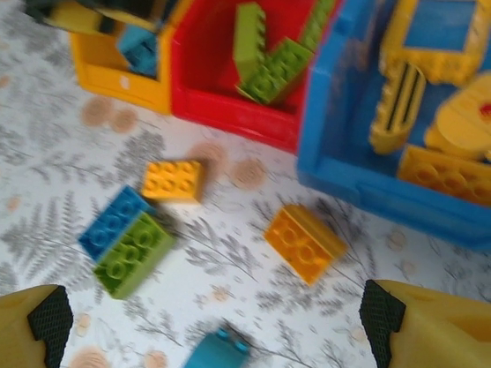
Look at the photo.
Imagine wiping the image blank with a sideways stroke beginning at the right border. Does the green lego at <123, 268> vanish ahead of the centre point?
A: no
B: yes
A
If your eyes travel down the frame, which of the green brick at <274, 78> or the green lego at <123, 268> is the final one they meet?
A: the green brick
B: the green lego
B
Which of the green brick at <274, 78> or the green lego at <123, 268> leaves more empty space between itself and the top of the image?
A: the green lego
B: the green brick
A
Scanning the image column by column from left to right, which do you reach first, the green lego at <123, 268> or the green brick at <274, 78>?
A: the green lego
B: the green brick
A
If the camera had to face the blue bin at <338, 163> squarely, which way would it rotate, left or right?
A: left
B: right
B
